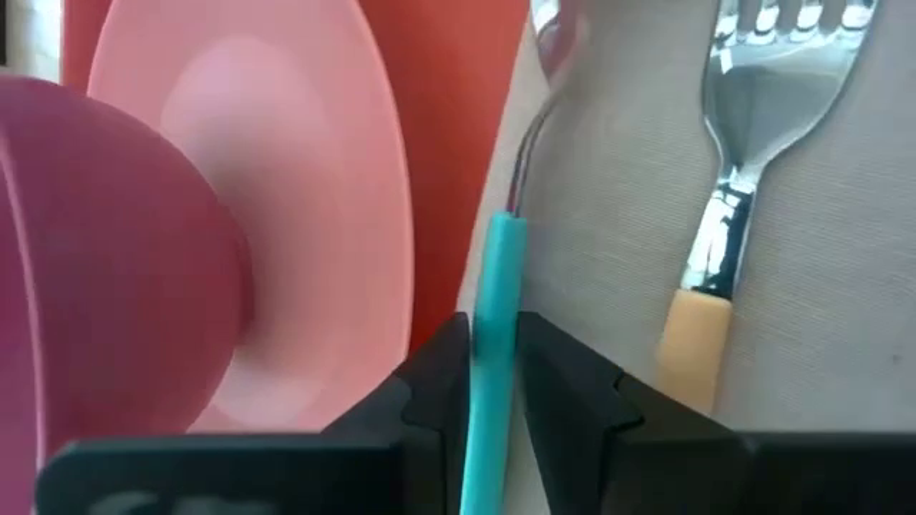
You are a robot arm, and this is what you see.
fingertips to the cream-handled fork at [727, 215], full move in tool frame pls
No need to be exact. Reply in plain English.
Go 41 millimeters to the right, 32 millimeters up and 11 millimeters back.

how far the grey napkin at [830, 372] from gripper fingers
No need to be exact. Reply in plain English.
61 millimeters in a straight line.

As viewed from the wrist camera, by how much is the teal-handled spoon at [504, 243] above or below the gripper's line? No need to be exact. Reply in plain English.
The teal-handled spoon at [504, 243] is 21 millimeters up.

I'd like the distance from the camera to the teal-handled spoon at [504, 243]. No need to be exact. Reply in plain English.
That's 105 millimeters.

